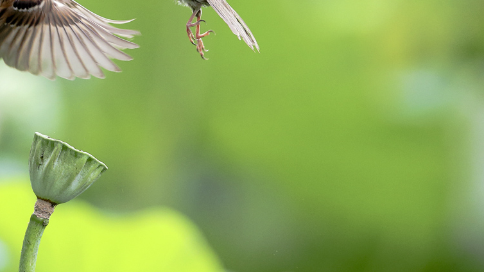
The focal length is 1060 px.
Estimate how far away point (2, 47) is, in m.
0.617
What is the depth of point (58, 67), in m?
0.601
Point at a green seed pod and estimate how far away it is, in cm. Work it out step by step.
Position in the image: (61, 169)
Opposite edges: (29, 159), (95, 181)
Apparent size = √((95 − 29)² + (181 − 159)²) = 70 px
True size ≈ 4.1 cm
Depth = focal length × true size / apparent size = 1060 × 4.1 / 70 = 62.1 cm
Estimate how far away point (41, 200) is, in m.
0.646
